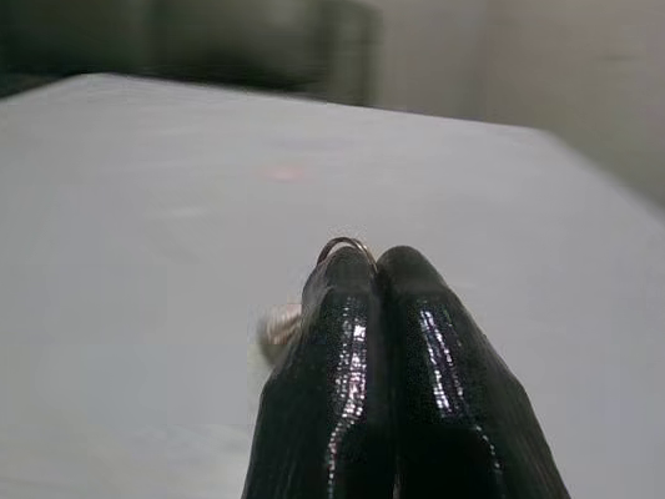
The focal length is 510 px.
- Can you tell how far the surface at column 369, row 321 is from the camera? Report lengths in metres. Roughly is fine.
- about 0.07 m
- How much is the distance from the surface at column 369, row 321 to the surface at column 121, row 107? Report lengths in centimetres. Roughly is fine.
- about 88 cm
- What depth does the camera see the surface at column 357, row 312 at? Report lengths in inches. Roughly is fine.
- about 3 in
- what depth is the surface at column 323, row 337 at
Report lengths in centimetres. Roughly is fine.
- about 7 cm
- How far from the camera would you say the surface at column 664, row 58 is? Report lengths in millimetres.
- about 810 mm
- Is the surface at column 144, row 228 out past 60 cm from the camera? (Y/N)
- N
